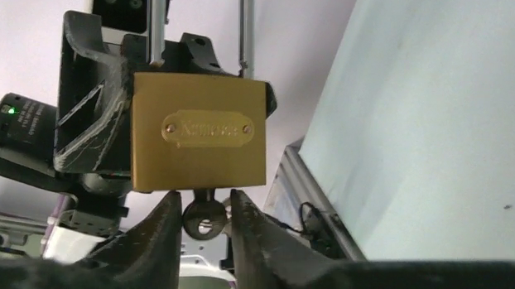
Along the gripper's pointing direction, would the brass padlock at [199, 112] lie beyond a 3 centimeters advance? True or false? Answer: false
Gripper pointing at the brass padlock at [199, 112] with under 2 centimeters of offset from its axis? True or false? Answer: false
